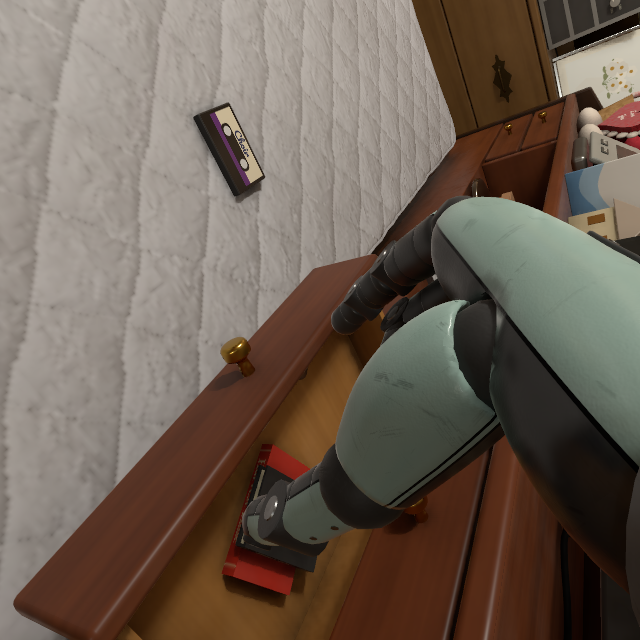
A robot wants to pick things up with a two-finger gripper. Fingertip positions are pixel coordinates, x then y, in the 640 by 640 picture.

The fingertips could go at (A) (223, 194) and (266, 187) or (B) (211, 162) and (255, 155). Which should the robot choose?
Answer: B

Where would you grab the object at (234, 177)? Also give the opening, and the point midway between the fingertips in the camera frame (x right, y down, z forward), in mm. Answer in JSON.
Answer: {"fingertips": [[243, 126], [257, 194]], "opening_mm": 89, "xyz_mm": [-90, -207, 615]}

